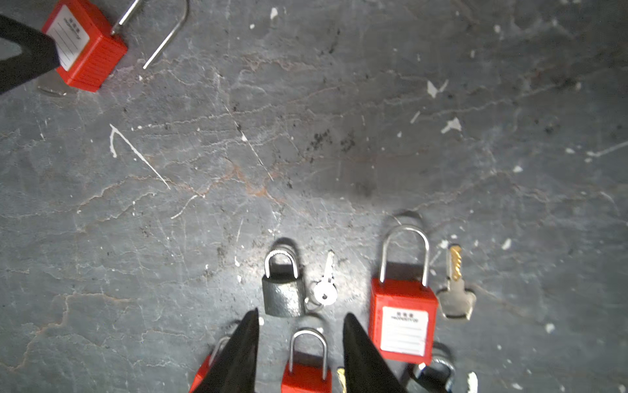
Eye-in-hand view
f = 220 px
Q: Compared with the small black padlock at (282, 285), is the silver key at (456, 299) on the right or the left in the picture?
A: right
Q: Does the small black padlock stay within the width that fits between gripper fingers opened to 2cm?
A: nope
